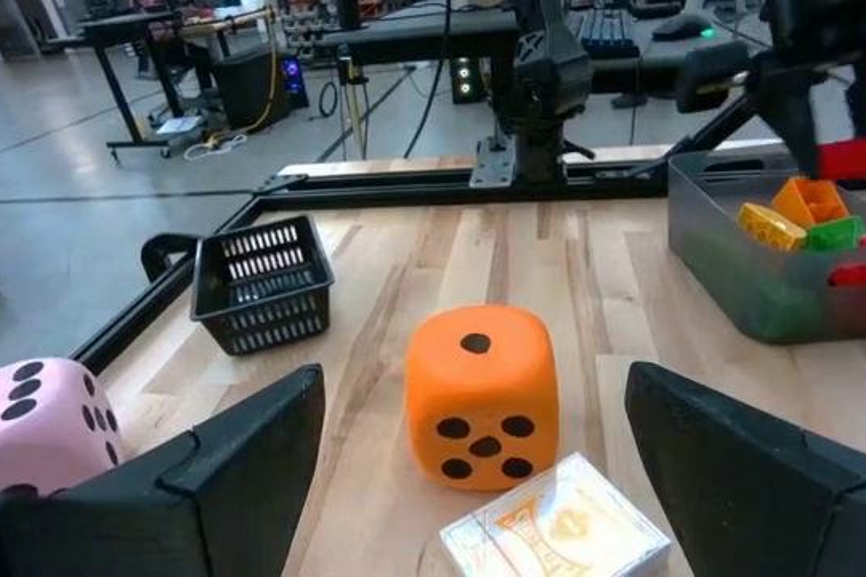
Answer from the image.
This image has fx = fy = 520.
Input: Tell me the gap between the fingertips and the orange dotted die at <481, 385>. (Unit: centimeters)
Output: 15.4
